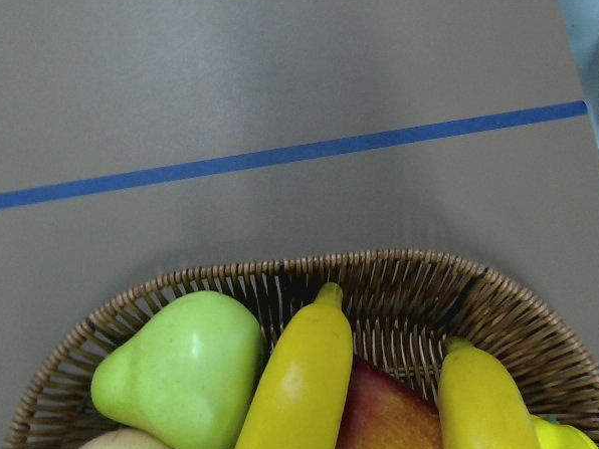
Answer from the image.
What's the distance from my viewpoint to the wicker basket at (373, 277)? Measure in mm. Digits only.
249
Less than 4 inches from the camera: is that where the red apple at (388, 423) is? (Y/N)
N.
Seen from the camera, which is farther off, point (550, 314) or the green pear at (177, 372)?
point (550, 314)
